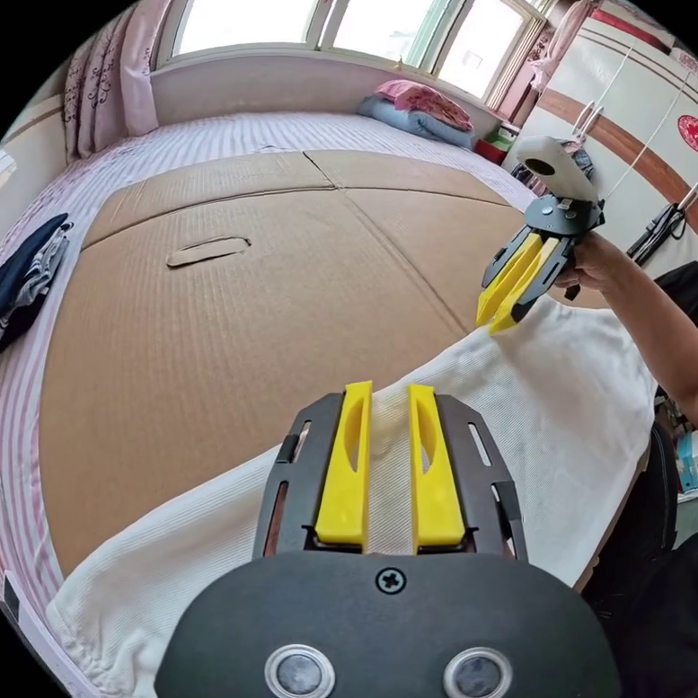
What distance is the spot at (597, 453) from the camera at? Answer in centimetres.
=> 29.5
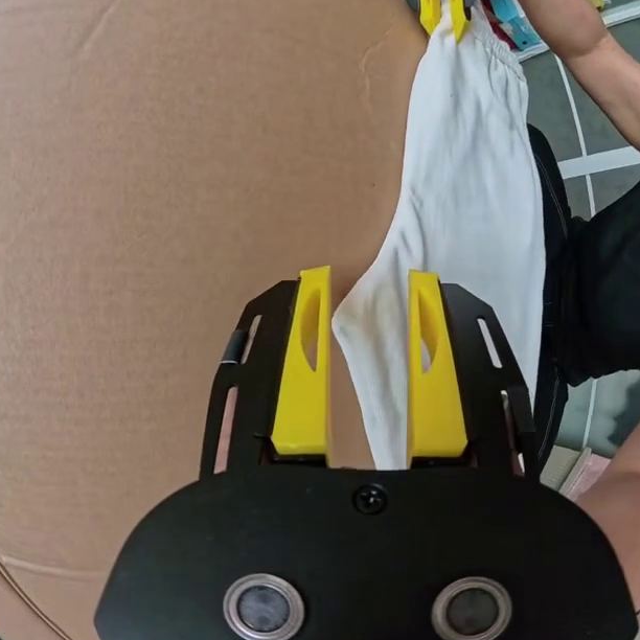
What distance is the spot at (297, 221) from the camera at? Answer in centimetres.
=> 22.7
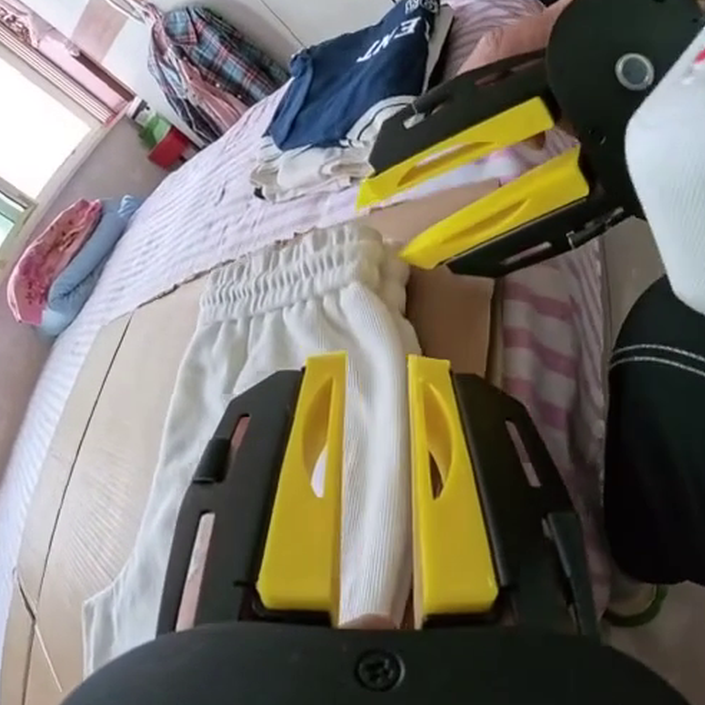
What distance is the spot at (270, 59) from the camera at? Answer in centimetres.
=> 203.6
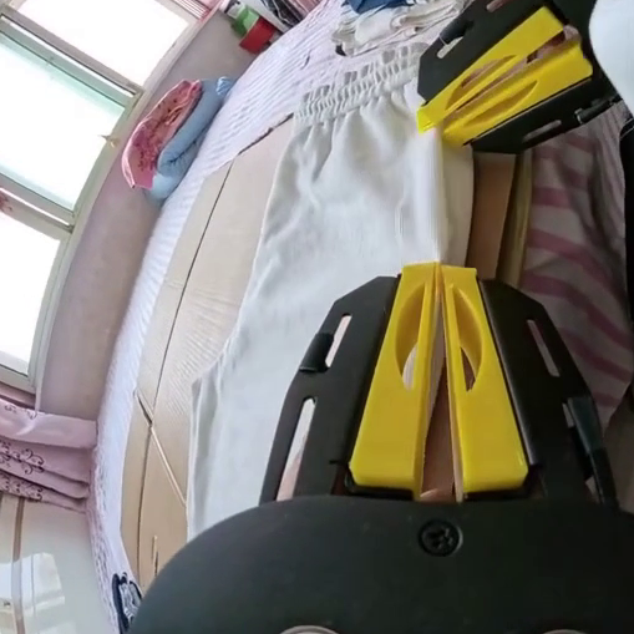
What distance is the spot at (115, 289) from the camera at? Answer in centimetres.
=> 272.7
